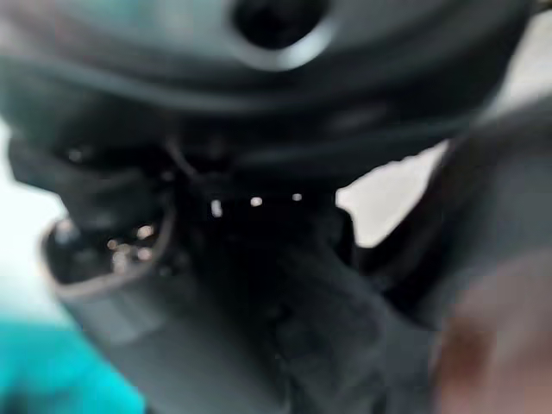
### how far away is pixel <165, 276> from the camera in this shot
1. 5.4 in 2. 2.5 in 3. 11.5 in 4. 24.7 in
2

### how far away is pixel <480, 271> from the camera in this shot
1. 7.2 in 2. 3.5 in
1

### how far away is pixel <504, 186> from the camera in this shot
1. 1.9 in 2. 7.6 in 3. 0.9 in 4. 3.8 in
2

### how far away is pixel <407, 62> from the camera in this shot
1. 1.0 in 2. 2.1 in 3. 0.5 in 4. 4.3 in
2

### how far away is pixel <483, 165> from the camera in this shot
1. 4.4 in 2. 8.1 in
2

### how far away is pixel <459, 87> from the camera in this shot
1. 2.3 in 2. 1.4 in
1

